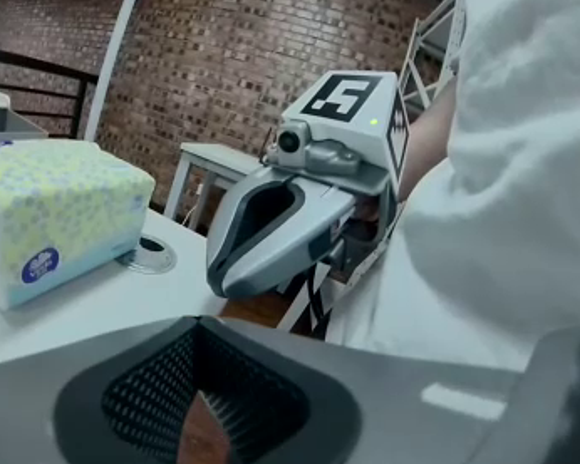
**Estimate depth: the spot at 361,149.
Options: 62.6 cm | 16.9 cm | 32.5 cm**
16.9 cm

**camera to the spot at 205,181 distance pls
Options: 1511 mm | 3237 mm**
1511 mm

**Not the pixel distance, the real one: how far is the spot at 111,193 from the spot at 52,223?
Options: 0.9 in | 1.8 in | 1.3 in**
1.8 in

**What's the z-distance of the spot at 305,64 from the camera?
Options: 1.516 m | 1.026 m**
1.516 m

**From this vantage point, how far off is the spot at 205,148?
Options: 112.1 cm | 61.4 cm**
112.1 cm

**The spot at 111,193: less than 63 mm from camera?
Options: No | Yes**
No

